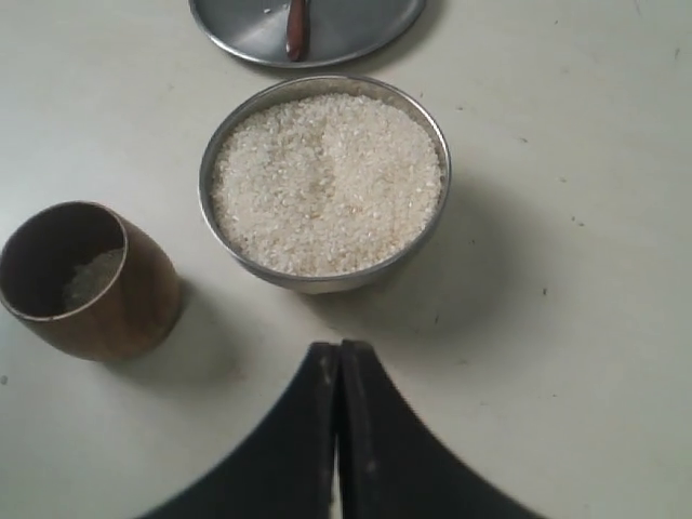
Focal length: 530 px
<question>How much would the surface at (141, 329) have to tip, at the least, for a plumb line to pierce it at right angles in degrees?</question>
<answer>Roughly 89 degrees</answer>
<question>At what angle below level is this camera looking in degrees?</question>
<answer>Roughly 64 degrees</answer>
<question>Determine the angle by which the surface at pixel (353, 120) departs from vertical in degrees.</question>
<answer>Roughly 75 degrees</answer>
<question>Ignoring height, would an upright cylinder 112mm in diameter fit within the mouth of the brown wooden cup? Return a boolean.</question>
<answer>False</answer>
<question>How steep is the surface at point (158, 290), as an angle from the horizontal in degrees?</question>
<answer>Roughly 89 degrees</answer>
